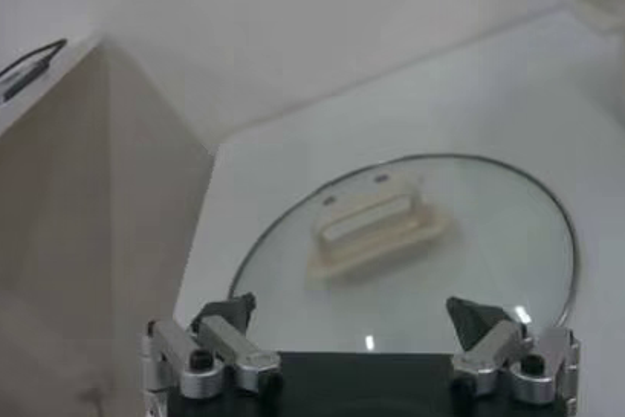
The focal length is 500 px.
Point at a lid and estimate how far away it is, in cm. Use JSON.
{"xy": [431, 228], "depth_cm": 37.0}
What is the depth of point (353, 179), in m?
0.51
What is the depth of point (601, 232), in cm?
35.3
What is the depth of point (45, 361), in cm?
96.8
